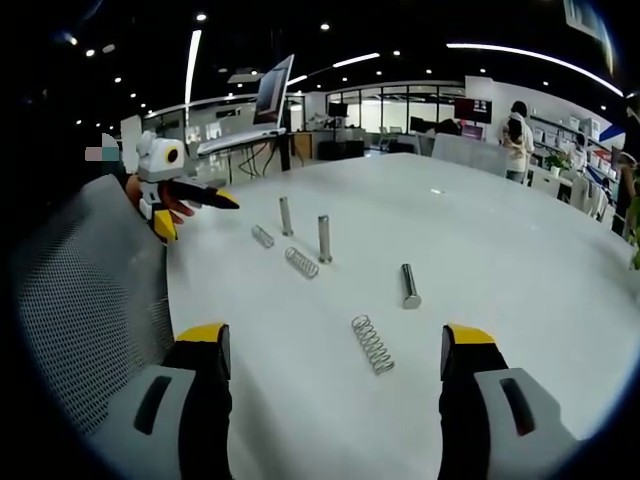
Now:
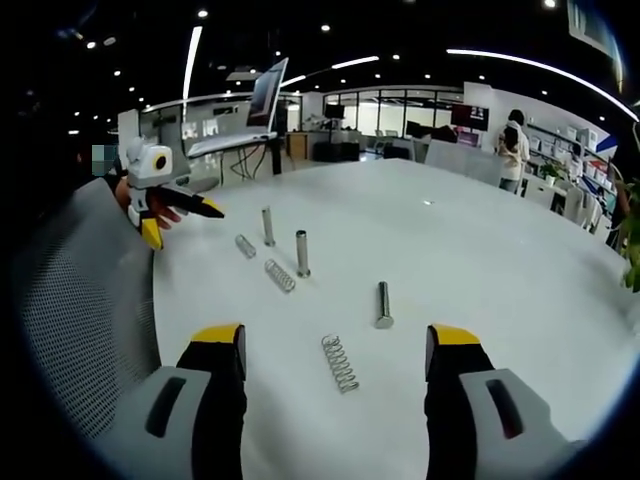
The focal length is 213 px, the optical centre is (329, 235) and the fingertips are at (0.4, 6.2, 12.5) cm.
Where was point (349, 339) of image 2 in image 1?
[379, 319]
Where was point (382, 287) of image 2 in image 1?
[406, 268]
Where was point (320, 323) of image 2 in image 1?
[346, 306]
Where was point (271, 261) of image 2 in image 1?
[292, 249]
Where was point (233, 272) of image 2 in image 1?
[251, 262]
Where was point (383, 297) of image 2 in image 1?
[408, 278]
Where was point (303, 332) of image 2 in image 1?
[329, 316]
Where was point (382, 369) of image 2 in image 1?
[414, 348]
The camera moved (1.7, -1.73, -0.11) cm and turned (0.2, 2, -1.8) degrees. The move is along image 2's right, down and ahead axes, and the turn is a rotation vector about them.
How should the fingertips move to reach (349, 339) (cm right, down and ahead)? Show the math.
Match in image 1: (379, 319)
Lens distortion: too large to triangulate
Estimated depth ≈ 17.8 cm
Right of the camera ≈ 1.8 cm
Down from the camera ≈ 9.6 cm
Offset = (right, down, depth) - fingertips = (1.8, 9.6, 17.8) - (0.4, 6.2, 12.5) = (1.4, 3.4, 5.3) cm
Between the fingers? no
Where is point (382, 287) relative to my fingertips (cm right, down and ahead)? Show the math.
Match in image 1: (406, 268)
Lens distortion: small
Without the rotation = (406, 268) rotated by (-0.2, -2, 1.8) degrees = (397, 271)
Disparity in y = 271 - 287 = -16 px
Pixels from centre = 271 - 235 = 36 px
Depth = (focal length * move down - pixels from centre * move ahead) / disparity = (213 * (-1.73) - 36 * (-0.11)) / (-16) = (-368.49 - (-3.96)) / (-16) = -364.53 / (-16) = 22.8 cm
Right of the camera ≈ 5.9 cm
Down from the camera ≈ 5.8 cm
Offset = (right, down, depth) - fingertips = (5.9, 5.8, 22.8) - (0.4, 6.2, 12.5) = (5.5, -0.4, 10.3) cm
Between the fingers? no
